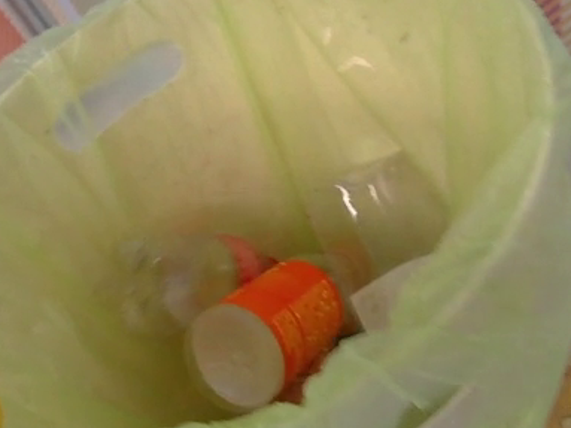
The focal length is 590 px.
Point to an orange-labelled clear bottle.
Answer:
(281, 328)

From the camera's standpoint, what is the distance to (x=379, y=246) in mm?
444

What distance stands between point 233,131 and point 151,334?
14.0cm

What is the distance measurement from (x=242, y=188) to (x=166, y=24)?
0.132 m

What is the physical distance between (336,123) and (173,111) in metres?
0.104

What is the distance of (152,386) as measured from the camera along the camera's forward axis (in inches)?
14.51

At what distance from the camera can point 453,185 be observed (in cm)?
35.0

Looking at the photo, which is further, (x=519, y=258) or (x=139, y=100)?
(x=139, y=100)

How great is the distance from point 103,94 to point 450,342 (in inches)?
10.04

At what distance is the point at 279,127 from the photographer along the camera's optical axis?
0.386 meters

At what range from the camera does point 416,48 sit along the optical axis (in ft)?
0.984

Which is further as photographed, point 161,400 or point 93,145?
point 161,400

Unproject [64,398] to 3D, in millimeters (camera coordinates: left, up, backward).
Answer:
(103, -86, -276)

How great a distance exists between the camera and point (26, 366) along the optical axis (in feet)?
0.862

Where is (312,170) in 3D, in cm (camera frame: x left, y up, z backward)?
(-1.9, 3.1, -41.2)

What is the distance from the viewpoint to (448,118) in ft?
1.028

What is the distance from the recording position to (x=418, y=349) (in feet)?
0.449

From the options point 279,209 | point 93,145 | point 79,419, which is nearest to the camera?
point 79,419
